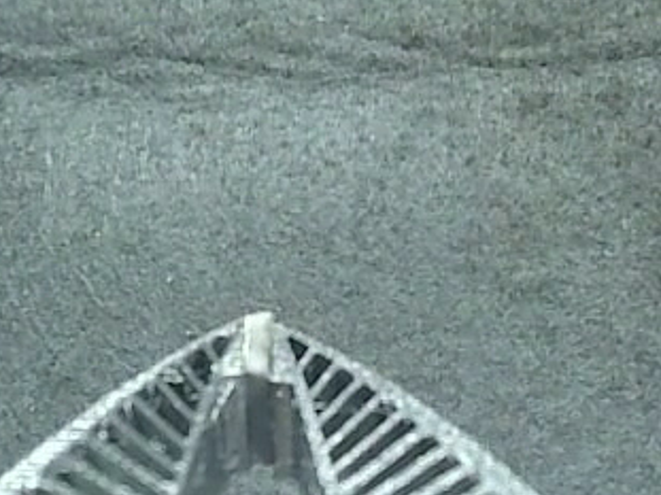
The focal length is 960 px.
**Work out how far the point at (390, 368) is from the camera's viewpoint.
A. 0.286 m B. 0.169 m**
B.

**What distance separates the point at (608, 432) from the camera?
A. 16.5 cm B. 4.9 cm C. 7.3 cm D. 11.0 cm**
A.

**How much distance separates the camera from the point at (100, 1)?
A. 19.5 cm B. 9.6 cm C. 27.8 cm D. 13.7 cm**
A.

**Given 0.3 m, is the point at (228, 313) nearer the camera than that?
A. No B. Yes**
B.

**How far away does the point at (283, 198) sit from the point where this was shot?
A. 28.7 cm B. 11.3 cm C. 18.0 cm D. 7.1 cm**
C.

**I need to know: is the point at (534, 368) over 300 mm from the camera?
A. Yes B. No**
B.

